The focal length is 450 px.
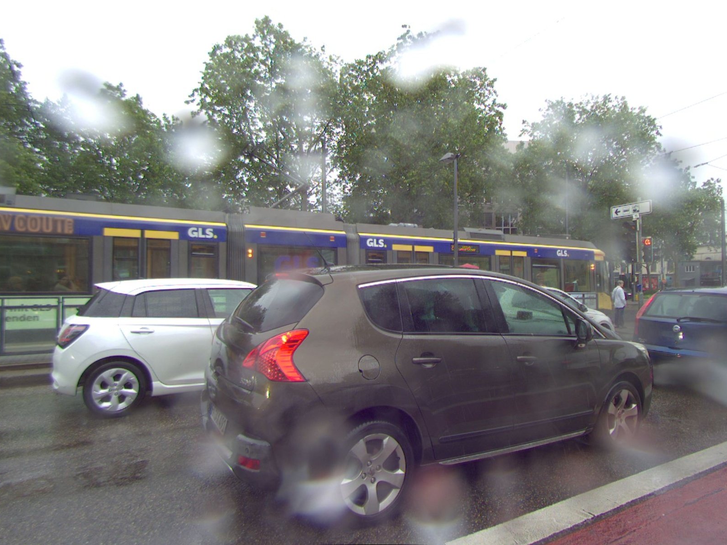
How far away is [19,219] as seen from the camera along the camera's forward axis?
942 centimetres

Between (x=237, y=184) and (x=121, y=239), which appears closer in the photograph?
(x=121, y=239)

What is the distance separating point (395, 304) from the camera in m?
2.86

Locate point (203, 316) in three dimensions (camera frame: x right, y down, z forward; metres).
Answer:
(-1.95, 0.52, 5.52)

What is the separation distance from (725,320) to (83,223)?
38.5 ft

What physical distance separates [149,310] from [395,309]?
3642 millimetres

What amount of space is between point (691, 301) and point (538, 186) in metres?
43.9

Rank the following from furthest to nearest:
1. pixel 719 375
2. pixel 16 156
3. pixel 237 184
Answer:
1. pixel 237 184
2. pixel 16 156
3. pixel 719 375

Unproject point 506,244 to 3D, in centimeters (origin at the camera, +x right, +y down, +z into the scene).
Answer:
(519, -98, 1602)

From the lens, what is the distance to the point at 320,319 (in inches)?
106

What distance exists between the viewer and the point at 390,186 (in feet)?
112

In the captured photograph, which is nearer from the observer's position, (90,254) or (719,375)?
(719,375)

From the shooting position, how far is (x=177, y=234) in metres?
10.9

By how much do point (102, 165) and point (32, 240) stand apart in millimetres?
39984

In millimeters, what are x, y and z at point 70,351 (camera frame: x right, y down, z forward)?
(-3034, 787, 4719)

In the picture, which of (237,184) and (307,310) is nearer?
(307,310)

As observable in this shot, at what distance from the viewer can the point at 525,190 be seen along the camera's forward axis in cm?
5252

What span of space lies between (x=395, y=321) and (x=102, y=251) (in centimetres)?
946

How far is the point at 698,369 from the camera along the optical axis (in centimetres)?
581

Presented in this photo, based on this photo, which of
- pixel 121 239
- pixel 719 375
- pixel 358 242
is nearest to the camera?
pixel 719 375

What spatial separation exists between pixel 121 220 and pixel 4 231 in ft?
6.89

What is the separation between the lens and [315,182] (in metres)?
41.4

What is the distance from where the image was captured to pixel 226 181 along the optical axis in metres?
32.5
